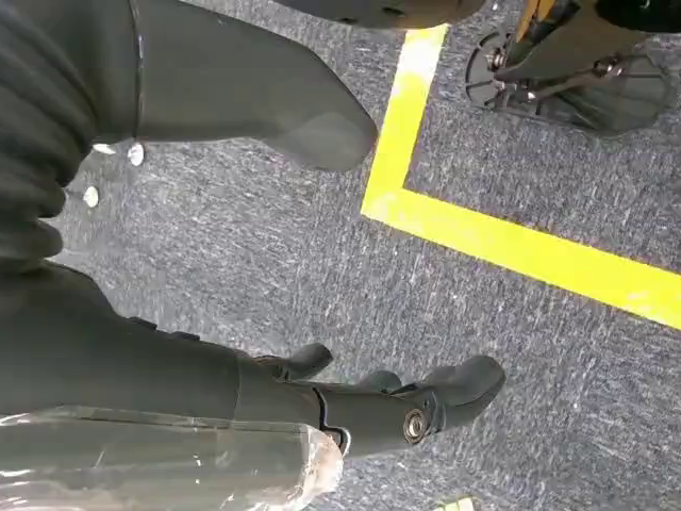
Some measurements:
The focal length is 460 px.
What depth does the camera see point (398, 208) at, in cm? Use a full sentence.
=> Point (398, 208) lies at roughly 77.2 cm from the camera.
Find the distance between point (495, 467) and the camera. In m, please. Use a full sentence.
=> Looking through the camera, point (495, 467) is about 0.718 m away.
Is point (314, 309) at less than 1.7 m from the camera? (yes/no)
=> Yes.
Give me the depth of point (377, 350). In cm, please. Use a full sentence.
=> Relative to the camera, point (377, 350) sits at a depth of 81.5 cm.
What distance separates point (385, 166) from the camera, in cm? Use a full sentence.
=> Looking through the camera, point (385, 166) is about 78.0 cm away.
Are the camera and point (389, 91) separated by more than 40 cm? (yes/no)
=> Yes.
